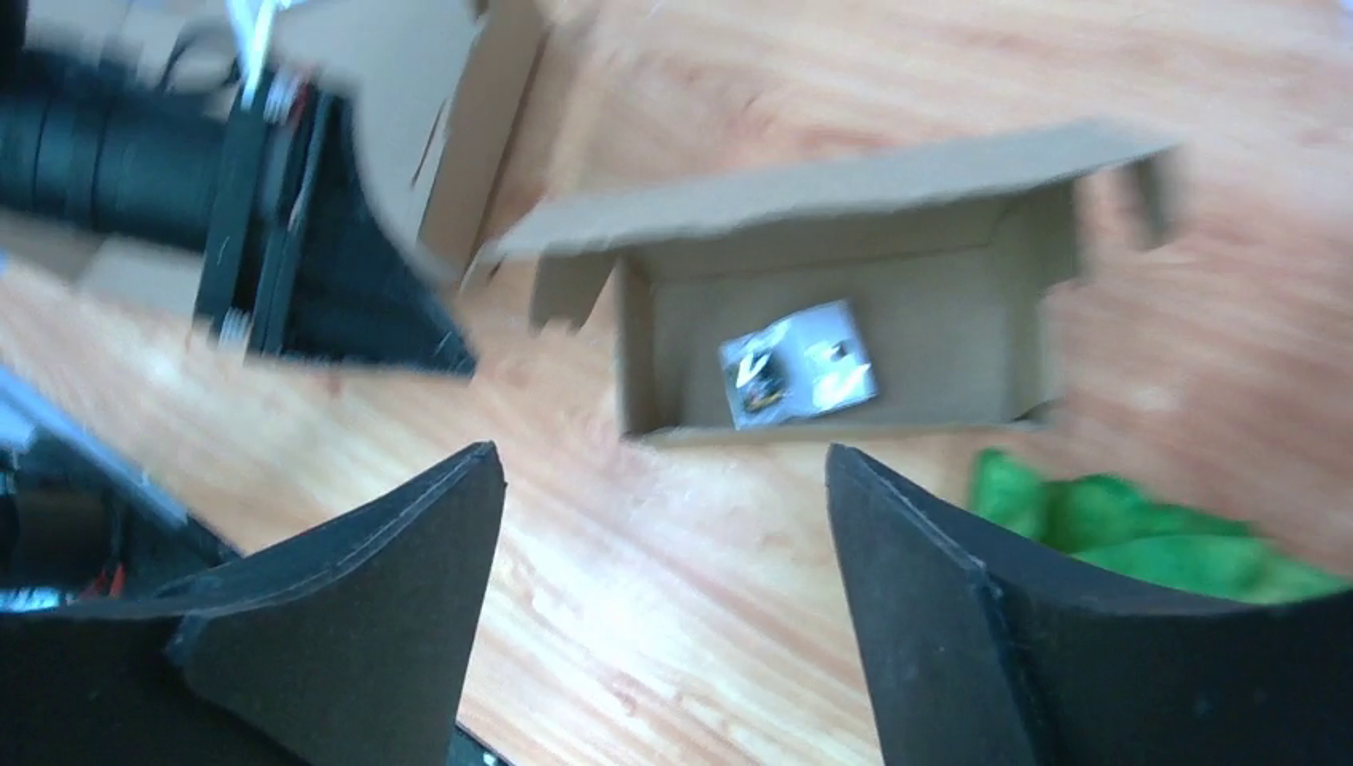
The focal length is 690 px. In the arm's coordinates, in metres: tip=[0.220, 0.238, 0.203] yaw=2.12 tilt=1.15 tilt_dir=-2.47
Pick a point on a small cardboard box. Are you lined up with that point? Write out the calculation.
Small cardboard box: at (923, 232)
Where the gripper would land if lowered straight down: (772, 513)
Gap right in the image ≈ 0.081 m
Gap up in the image ≈ 0.128 m
Image right, in the arm's axes = (cos(yaw), sin(yaw)) = (cos(2.12), sin(2.12)) = (-0.522, 0.853)
Image up, in the arm's axes = (-sin(yaw), cos(yaw)) = (-0.853, -0.522)
Move = gap right * image right + gap up * image up = 0.081 * (-0.522, 0.853) + 0.128 * (-0.853, -0.522) = (-0.151, 0.002) m
New position = tip + move = (0.220, 0.238) + (-0.151, 0.002) = (0.069, 0.240) m
Distance to move = sqrt((-0.151)^2 + 0.002^2) = 0.151 m
Lined up (within 0.02 m)? 0.151 >= 0.02, so no
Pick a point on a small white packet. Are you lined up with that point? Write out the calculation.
Small white packet: at (796, 366)
Where the gripper would land if lowered straight down: (772, 513)
Gap right in the image ≈ 0.016 m
Gap up in the image ≈ 0.072 m
Image right, in the arm's axes = (cos(yaw), sin(yaw)) = (cos(2.12), sin(2.12)) = (-0.522, 0.853)
Image up, in the arm's axes = (-sin(yaw), cos(yaw)) = (-0.853, -0.522)
Move = gap right * image right + gap up * image up = 0.016 * (-0.522, 0.853) + 0.072 * (-0.853, -0.522) = (-0.070, -0.024) m
New position = tip + move = (0.220, 0.238) + (-0.070, -0.024) = (0.150, 0.214) m
Distance to move = sqrt((-0.070)^2 + (-0.024)^2) = 0.074 m
Lined up (within 0.02 m)? 0.074 >= 0.02, so no
